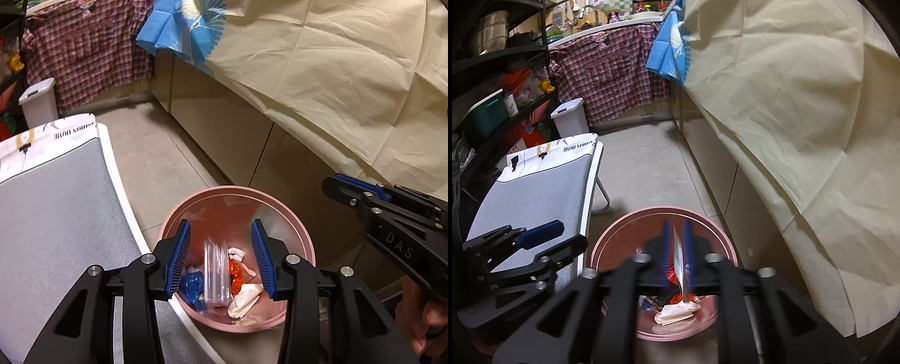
Prompt: Figure out whether the pink trash bin at (301, 240) or the orange wrapper at (235, 275) is nearer the camera.
Response: the pink trash bin

Prompt: Figure out whether the cream cloth at (358, 70) or the blue wrapper at (193, 288) is nearer the camera.
Response: the cream cloth

Prompt: Figure out whether the spot at (256, 84) or the spot at (188, 76) is nearer the camera.
Response: the spot at (256, 84)

Prompt: Figure out whether the spot at (307, 263) or the spot at (229, 200) is nearer the camera.
Response: the spot at (307, 263)

Prompt: Figure out whether the spot at (88, 58) or the spot at (266, 66) is nearer the camera.
Response: the spot at (266, 66)

Prompt: Could you estimate how far the spot at (81, 164) is from the camera?
Response: roughly 25.1 cm

Prompt: How far is the spot at (229, 200) from the spot at (256, 84)?
Response: roughly 22.8 cm

